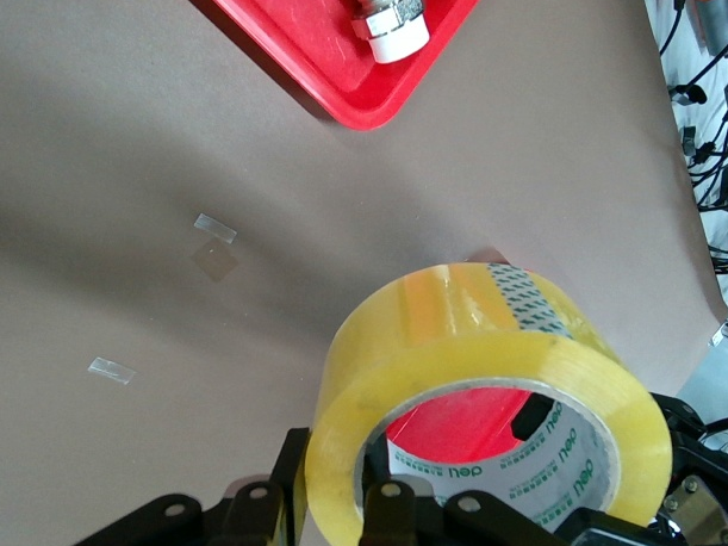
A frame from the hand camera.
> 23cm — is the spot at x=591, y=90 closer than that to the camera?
nope
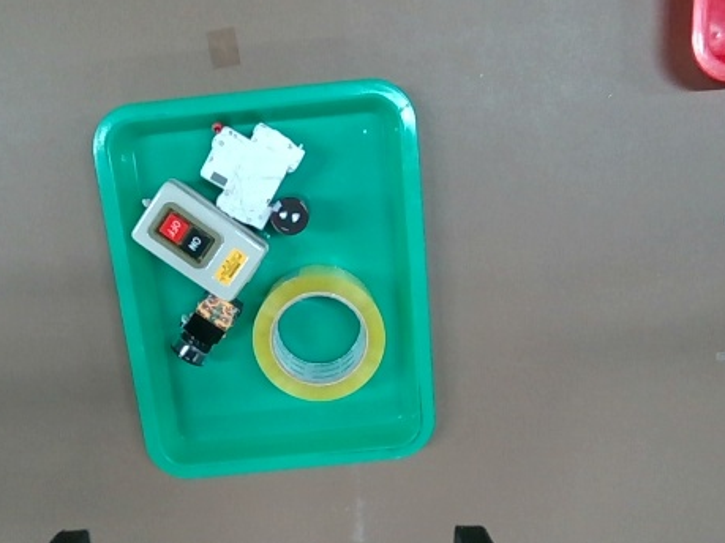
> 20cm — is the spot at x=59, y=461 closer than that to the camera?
nope
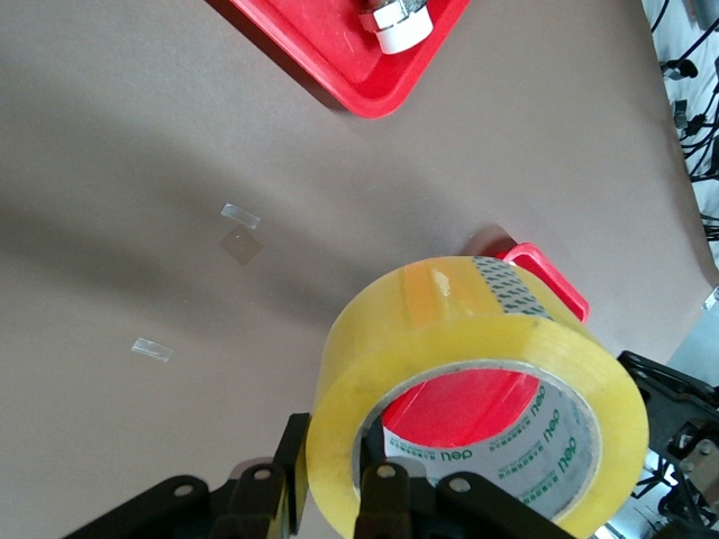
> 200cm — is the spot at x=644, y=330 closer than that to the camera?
yep
